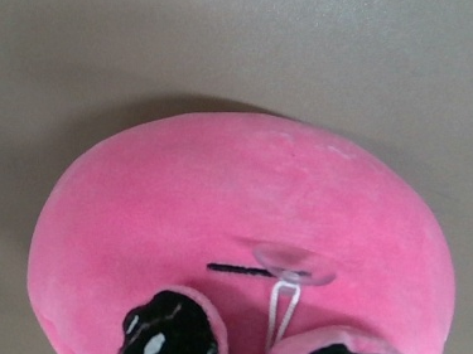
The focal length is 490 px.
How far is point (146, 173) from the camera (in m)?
0.180
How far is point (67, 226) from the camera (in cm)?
18.4
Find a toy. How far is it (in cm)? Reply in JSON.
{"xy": [242, 253], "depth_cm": 18.4}
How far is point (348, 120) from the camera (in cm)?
25.9
